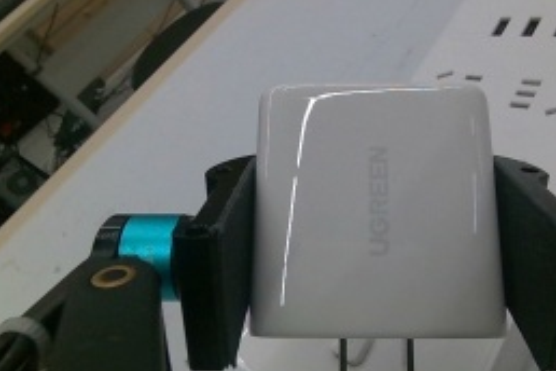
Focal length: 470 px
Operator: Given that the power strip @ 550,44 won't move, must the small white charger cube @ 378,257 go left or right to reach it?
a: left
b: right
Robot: b
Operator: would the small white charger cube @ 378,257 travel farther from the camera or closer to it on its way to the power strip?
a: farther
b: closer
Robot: a
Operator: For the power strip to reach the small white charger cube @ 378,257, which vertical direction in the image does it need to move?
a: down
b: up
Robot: a
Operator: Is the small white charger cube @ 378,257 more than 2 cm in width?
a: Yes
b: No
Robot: a
